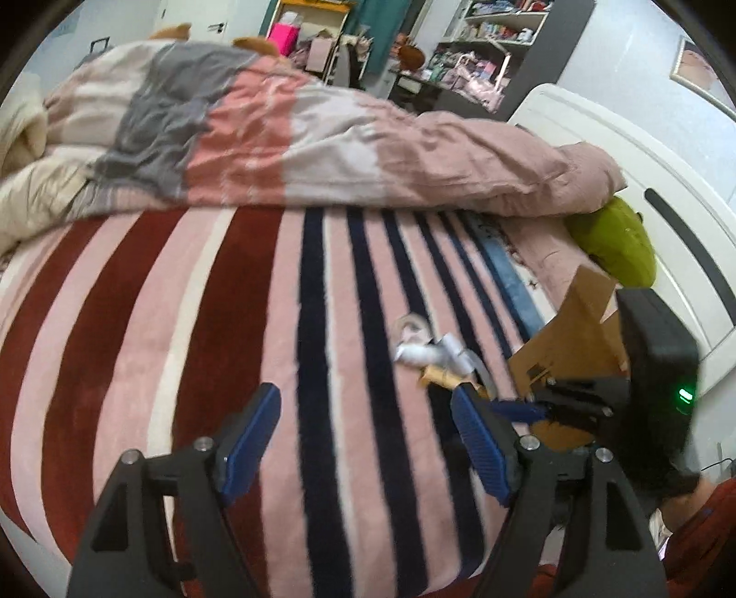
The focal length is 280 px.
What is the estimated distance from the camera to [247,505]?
0.16m

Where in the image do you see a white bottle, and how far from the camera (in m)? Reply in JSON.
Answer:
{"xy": [421, 353], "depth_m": 0.294}

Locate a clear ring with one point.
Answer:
(411, 324)

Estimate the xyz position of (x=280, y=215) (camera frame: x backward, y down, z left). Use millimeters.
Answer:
(-390, -142, 128)

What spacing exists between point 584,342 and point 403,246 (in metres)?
0.30

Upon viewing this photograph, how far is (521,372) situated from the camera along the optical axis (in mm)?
323

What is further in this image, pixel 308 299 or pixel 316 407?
pixel 308 299

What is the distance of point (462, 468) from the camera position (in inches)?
9.34

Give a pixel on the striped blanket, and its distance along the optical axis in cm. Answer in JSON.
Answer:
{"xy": [229, 299], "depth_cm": 26.9}

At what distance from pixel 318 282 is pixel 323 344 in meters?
0.09

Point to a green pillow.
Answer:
[617,243]

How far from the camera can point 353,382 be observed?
0.26 m

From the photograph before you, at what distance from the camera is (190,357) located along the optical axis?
21.5cm

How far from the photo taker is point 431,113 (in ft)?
2.28

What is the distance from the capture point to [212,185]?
1.112ft

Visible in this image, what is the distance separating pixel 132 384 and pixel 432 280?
15.52 inches

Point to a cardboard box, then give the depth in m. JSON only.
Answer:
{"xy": [579, 340], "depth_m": 0.231}

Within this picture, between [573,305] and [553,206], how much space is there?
1.396ft

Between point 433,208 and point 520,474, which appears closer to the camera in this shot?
point 520,474

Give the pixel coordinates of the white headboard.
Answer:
(644,175)

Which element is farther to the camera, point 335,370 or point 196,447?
point 335,370

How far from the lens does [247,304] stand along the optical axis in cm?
27.4

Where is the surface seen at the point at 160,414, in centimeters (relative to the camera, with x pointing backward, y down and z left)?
(-17.3, 8.4, 16.9)
